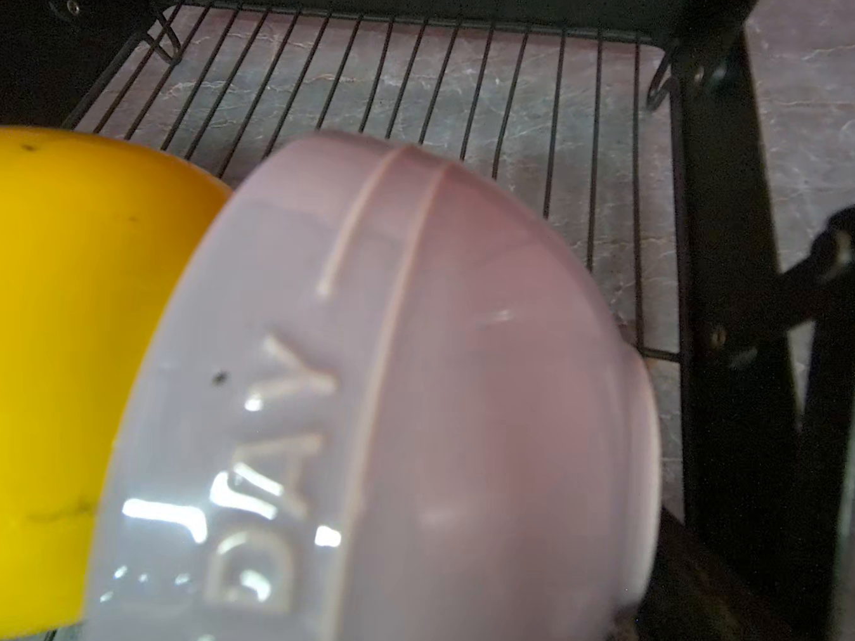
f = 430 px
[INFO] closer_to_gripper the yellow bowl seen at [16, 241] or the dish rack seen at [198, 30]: the yellow bowl
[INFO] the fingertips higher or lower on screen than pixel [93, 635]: higher
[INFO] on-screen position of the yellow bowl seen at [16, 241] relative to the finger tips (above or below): above
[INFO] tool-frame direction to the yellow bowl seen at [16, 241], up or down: up
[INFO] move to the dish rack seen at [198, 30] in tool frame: left by 13.7 cm, up by 9.4 cm and forward by 22.5 cm
